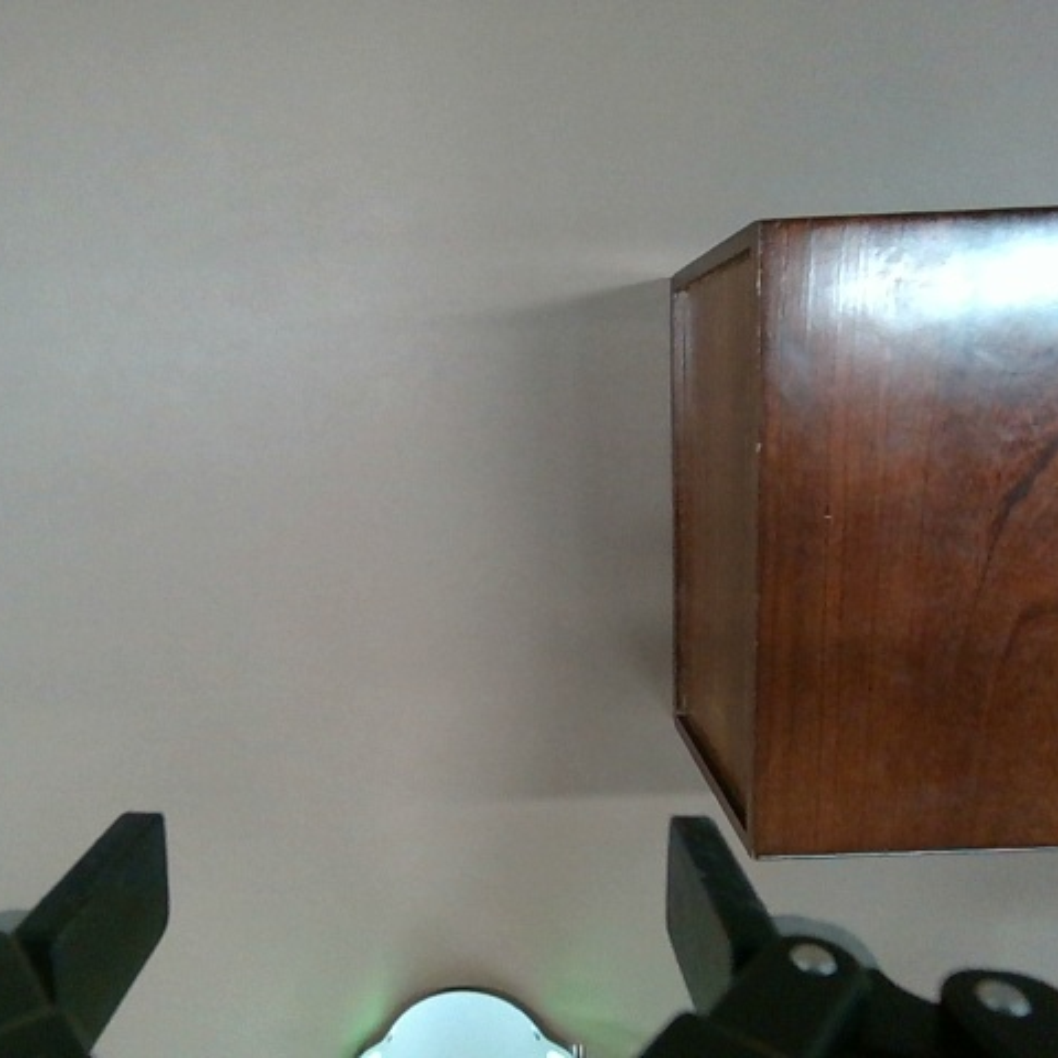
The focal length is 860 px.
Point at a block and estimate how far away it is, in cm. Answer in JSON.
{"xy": [920, 397], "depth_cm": 43.3}
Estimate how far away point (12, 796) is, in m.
0.709
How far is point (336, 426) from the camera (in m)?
0.656
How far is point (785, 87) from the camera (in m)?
0.610
